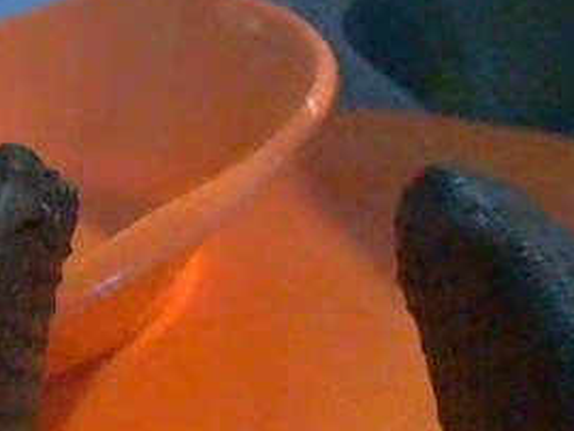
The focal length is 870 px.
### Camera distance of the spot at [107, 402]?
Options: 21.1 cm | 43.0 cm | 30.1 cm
21.1 cm

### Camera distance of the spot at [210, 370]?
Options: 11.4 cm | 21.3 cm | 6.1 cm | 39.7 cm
21.3 cm

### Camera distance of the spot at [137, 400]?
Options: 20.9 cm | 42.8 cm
20.9 cm

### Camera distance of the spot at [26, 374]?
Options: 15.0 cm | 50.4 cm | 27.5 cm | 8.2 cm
8.2 cm

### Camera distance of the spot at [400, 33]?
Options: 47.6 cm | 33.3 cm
47.6 cm

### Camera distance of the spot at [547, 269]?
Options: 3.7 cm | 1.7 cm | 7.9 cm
7.9 cm

